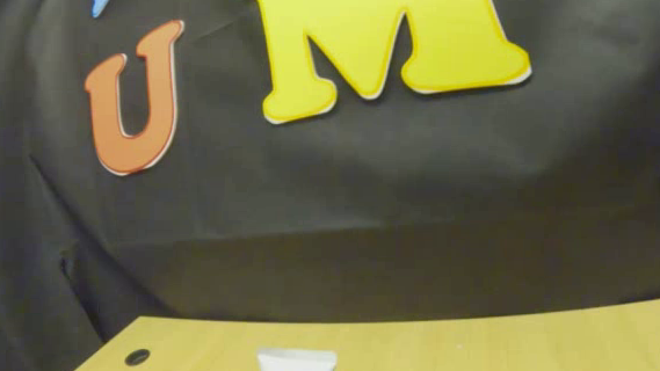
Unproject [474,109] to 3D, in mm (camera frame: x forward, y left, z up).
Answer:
(427, -172, 112)

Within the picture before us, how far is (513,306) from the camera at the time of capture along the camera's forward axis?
46.7 centimetres

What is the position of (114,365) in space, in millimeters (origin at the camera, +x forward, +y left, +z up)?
(533, 420, -344)

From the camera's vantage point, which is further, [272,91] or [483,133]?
[272,91]

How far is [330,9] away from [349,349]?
55.1 cm

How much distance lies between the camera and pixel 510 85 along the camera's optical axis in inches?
15.73

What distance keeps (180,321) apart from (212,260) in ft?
0.63

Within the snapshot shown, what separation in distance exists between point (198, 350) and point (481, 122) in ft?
1.92

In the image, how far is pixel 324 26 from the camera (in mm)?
491

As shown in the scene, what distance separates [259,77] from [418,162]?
0.29m

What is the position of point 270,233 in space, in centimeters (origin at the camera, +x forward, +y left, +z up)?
(58.1, 9.4, -8.4)

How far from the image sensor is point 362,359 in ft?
1.47

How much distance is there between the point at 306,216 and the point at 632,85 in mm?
489

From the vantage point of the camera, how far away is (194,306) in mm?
696

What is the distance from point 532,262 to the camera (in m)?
0.44

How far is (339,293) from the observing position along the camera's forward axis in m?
0.56

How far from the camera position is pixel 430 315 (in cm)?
51.8

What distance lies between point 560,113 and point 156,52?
27.37 inches

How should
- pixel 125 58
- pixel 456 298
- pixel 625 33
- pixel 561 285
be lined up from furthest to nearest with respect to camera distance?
1. pixel 125 58
2. pixel 456 298
3. pixel 561 285
4. pixel 625 33

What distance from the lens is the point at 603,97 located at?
34.4cm

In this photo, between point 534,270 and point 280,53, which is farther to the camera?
point 280,53

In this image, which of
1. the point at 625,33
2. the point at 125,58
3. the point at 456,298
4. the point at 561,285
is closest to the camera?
the point at 625,33

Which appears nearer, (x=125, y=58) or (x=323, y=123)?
(x=323, y=123)
